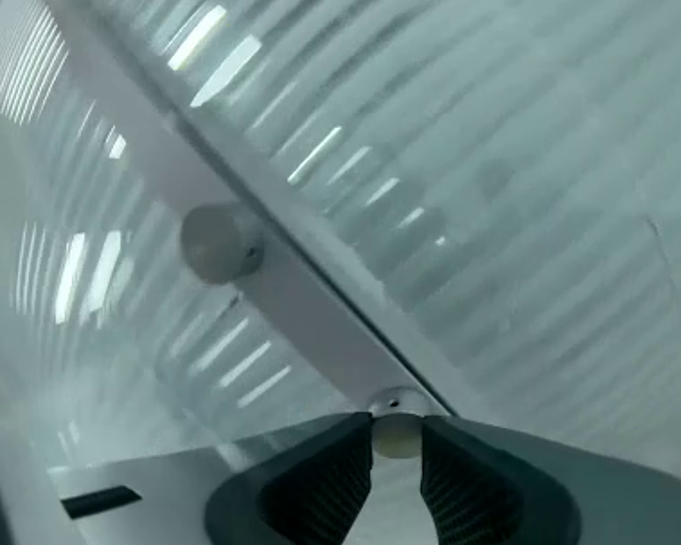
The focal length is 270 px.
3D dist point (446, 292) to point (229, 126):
12.7 centimetres
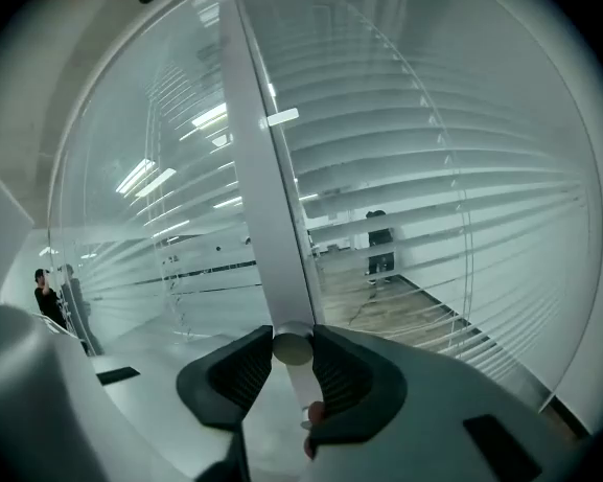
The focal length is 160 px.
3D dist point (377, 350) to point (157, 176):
29.0 centimetres
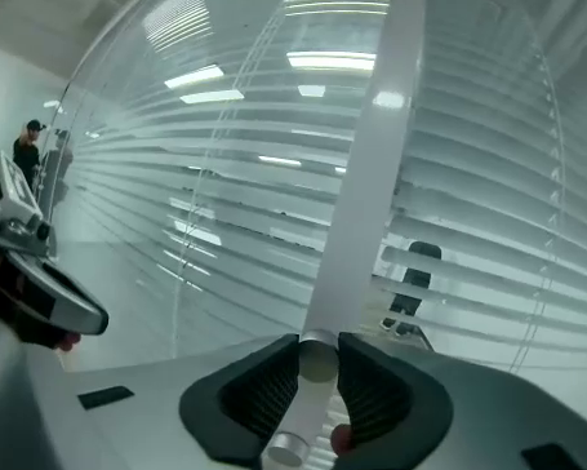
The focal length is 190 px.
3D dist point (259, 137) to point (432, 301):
21.2 centimetres
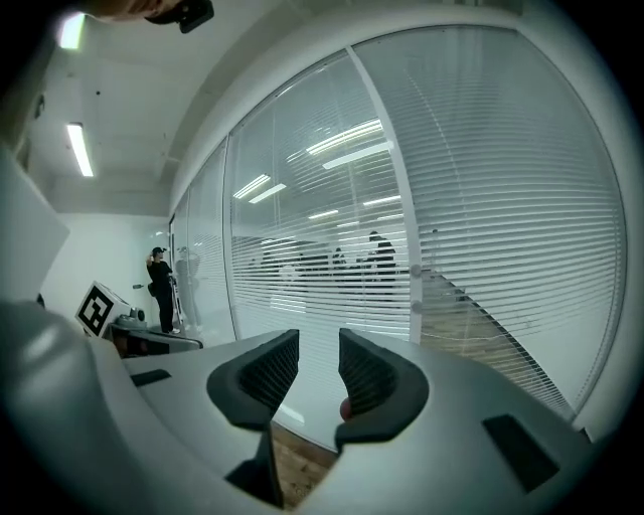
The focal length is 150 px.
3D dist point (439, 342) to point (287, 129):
119.3 centimetres
